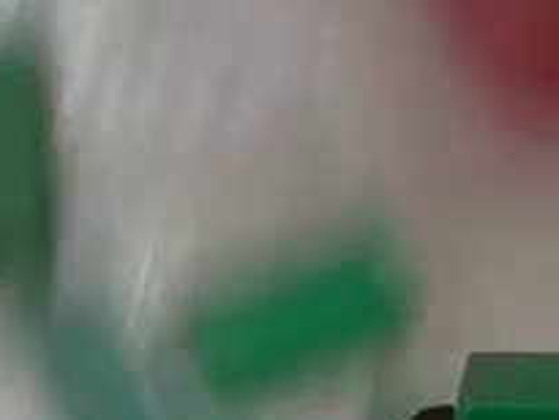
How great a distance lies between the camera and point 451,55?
28.3 cm

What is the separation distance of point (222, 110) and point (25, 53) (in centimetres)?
5.1

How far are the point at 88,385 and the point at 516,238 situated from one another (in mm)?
125

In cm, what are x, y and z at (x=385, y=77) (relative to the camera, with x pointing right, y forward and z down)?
(3.3, 27.5, -4.0)

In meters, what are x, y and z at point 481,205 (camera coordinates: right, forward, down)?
(0.060, 0.259, -0.002)

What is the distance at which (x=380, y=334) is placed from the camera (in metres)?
0.220

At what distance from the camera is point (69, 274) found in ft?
0.764

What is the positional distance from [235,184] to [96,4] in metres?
0.066

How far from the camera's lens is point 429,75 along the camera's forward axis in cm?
27.8

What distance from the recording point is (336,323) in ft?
0.718

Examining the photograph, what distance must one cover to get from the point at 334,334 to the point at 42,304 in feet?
0.226

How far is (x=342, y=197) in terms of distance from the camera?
253 millimetres

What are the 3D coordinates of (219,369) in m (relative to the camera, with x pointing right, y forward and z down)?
(-0.013, 0.210, 0.037)

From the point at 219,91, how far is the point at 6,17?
2.27 inches

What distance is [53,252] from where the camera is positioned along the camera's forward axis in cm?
22.4

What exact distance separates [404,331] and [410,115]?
70 millimetres

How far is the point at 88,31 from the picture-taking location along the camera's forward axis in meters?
0.266

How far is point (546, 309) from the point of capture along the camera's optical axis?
246 mm
